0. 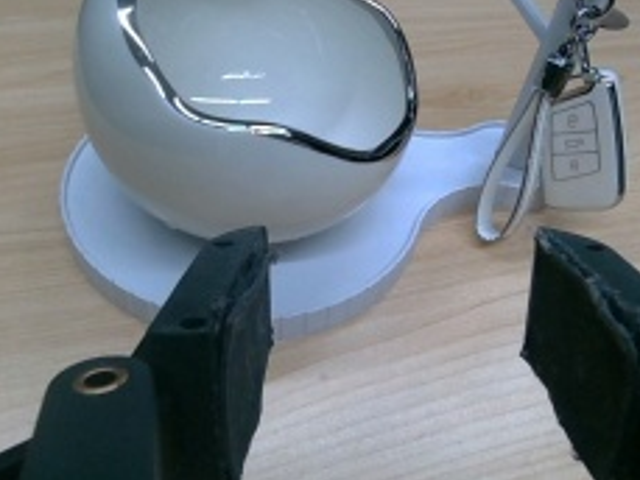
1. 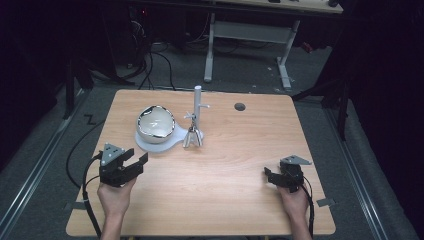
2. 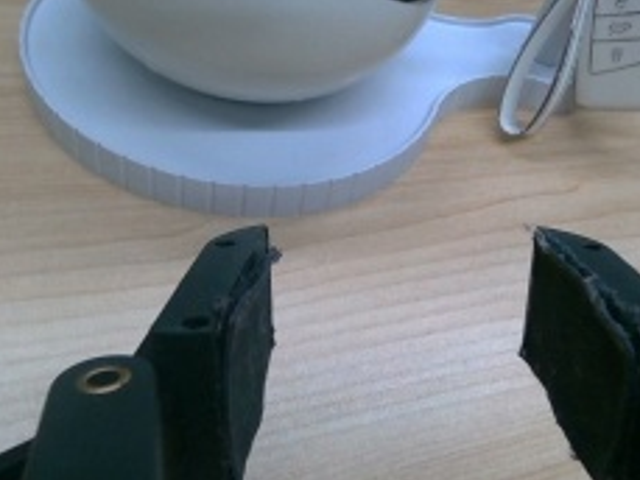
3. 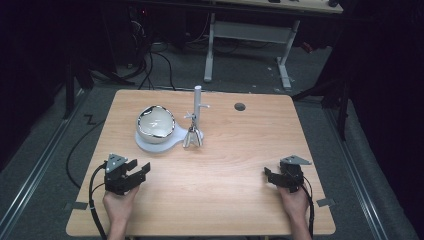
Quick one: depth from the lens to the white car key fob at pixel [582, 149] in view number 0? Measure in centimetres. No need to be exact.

28cm

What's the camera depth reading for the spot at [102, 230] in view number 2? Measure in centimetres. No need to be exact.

20cm

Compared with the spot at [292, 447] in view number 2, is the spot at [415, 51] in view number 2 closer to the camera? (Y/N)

N

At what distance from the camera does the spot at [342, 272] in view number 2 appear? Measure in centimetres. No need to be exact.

20cm

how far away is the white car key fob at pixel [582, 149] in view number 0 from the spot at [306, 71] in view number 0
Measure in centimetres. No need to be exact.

13cm

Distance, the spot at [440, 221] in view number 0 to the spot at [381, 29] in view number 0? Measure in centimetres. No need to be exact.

10cm

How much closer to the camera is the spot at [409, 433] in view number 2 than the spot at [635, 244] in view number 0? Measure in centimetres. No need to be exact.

14cm

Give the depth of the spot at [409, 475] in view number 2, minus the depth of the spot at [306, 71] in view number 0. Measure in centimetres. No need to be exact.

-12cm

